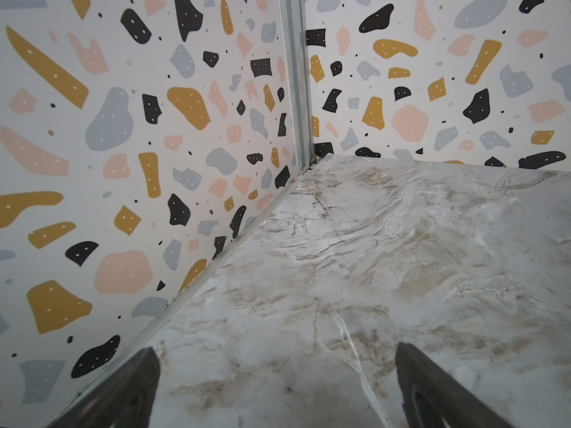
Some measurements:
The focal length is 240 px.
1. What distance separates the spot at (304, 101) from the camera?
around 48.2 centimetres
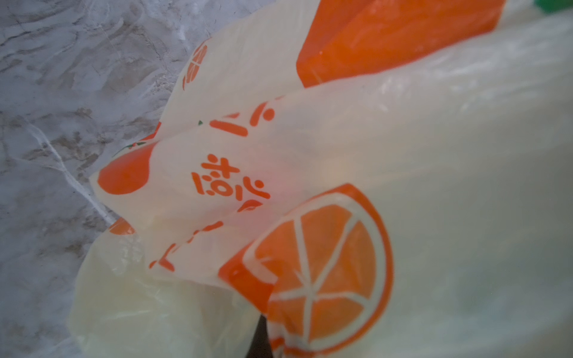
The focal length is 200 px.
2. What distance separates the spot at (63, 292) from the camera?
around 16.5 centimetres
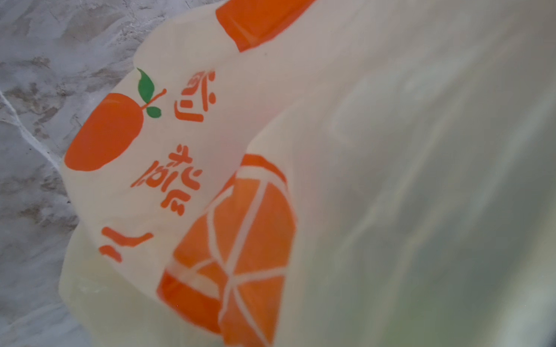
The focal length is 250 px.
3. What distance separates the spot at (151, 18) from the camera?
around 26.1 centimetres
